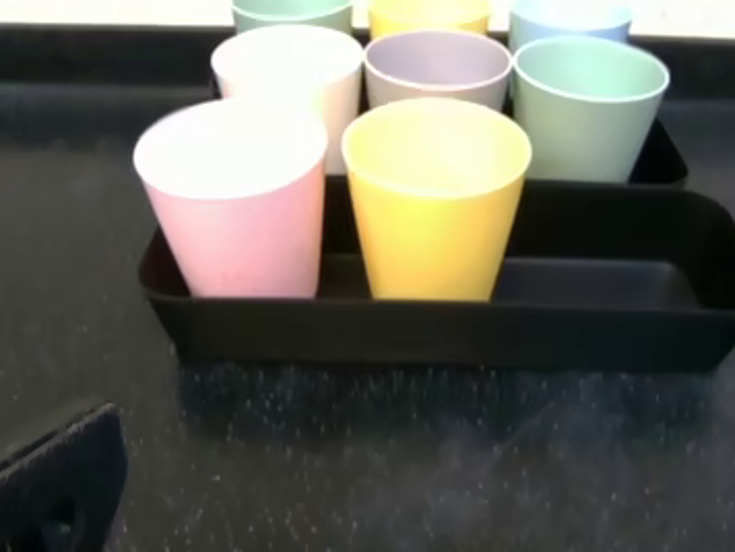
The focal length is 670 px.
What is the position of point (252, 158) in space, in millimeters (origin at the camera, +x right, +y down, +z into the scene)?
(-49, -51, 289)

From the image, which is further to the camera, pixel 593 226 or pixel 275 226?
pixel 593 226

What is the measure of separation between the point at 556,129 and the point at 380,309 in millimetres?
127

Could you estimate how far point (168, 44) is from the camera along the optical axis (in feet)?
1.55

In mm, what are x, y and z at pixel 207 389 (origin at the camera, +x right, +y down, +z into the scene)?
(-66, 47, 284)

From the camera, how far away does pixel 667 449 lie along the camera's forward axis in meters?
0.25

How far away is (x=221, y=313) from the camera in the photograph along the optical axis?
0.27 meters

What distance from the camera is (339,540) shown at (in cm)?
23.2

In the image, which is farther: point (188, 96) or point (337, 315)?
point (188, 96)

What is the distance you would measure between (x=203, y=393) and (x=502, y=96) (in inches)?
7.67

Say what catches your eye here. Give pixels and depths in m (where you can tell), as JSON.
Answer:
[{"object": "black tray", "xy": [667, 300]}, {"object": "yellow cup", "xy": [432, 197], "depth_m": 0.237}, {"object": "pink cup", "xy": [238, 201], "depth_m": 0.241}]

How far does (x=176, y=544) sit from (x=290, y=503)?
40mm

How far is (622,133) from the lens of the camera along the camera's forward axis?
0.30 meters

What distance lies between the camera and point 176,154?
278 mm

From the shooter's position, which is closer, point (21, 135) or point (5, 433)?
point (5, 433)

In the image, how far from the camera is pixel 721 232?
0.29m

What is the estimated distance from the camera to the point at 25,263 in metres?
0.35

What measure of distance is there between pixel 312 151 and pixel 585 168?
0.14 meters
